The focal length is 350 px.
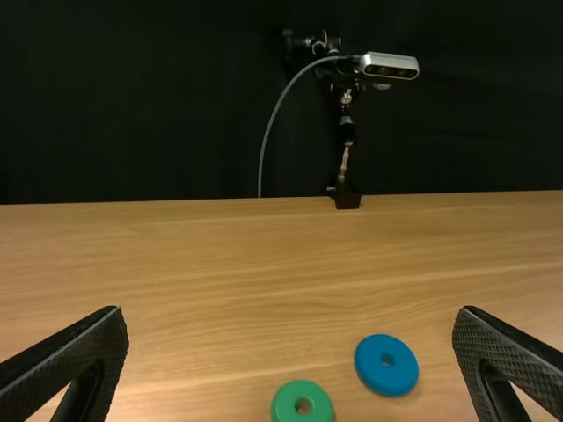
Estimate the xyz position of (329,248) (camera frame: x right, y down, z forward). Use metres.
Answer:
(0.071, 0.061, 0.541)

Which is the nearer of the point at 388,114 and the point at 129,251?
the point at 129,251

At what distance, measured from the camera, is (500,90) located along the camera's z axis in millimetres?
712

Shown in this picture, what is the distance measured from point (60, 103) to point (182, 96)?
198 mm

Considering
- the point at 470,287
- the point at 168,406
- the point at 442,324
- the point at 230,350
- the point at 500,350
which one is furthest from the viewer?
the point at 470,287

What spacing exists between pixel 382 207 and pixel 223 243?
315 mm

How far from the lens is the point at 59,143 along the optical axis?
595 millimetres

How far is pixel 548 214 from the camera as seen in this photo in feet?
2.303

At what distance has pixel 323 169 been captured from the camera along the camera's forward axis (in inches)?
27.72

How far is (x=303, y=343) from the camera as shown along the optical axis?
1.277ft

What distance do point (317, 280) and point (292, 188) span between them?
0.277 metres

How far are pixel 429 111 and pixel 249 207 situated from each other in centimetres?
42.6

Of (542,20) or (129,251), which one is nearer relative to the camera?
(129,251)

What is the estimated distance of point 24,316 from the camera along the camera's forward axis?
1.260ft

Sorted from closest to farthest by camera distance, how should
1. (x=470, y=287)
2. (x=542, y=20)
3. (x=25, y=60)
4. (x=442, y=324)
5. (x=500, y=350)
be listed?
(x=500, y=350), (x=442, y=324), (x=470, y=287), (x=25, y=60), (x=542, y=20)

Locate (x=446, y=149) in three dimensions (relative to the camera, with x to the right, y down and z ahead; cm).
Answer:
(36.1, -13.5, 76.3)

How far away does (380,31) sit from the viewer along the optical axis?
24.28 inches

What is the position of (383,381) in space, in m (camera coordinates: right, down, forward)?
(0.098, 0.171, 0.338)

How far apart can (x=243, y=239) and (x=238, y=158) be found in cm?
19.7

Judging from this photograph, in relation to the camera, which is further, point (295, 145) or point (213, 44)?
point (295, 145)

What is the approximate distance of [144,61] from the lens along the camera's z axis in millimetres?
555

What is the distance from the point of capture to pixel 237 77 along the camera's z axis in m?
0.595

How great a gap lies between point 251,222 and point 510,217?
0.511 meters
